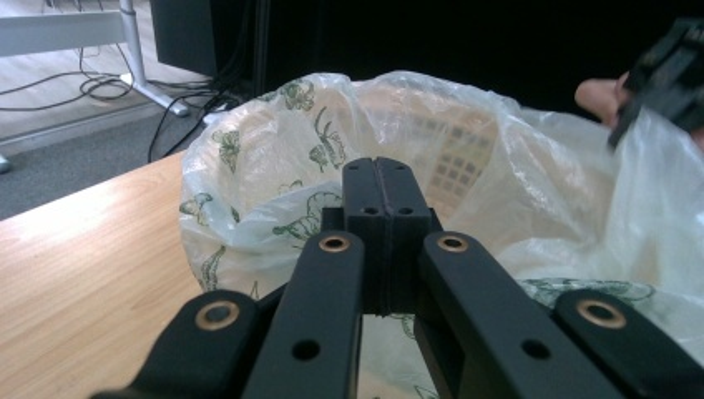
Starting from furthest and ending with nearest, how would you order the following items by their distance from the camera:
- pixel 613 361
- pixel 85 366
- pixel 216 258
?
pixel 85 366
pixel 216 258
pixel 613 361

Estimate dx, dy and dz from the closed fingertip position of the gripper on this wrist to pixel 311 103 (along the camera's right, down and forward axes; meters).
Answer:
(-0.032, -0.060, 0.137)

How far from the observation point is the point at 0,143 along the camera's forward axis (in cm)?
139.1

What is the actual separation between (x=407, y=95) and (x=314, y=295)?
241mm

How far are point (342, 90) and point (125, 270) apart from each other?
1.098 feet

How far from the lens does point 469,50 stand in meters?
1.248

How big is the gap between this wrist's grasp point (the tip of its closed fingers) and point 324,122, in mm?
148

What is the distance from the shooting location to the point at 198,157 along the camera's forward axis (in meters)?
0.177

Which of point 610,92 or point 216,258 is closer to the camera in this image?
point 216,258

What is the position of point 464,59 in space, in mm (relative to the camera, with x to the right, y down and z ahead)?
(396, -498, 1272)

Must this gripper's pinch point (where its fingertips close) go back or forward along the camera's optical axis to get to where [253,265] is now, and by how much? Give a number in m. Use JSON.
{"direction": "forward", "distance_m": 0.031}

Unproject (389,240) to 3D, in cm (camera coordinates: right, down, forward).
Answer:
(0.9, 1.0, 8.9)

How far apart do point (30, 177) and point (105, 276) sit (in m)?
1.281

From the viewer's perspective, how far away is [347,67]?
1.615m

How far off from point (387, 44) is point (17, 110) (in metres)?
1.624

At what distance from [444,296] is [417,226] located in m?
0.024

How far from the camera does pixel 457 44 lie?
127.3cm

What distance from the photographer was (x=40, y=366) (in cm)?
31.9

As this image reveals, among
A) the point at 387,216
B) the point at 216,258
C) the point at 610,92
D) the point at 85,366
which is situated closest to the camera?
the point at 387,216

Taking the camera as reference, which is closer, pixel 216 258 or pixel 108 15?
pixel 216 258

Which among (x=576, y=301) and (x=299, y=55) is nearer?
(x=576, y=301)

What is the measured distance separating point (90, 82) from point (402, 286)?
2297 millimetres

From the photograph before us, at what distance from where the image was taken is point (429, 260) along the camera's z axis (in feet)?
0.247

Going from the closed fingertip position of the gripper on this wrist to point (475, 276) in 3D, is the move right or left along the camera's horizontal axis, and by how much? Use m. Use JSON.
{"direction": "right", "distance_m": 0.019}

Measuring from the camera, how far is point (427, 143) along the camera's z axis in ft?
0.911

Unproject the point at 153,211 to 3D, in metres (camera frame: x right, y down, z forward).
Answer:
(-0.268, 0.016, 0.484)

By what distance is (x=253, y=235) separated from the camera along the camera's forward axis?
14.0 centimetres
